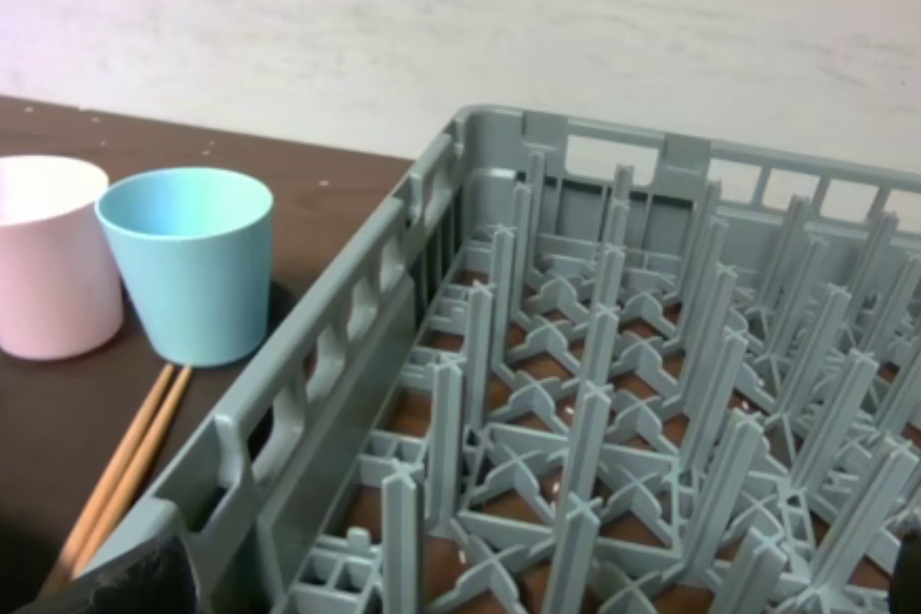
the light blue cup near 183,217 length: 10.1 cm
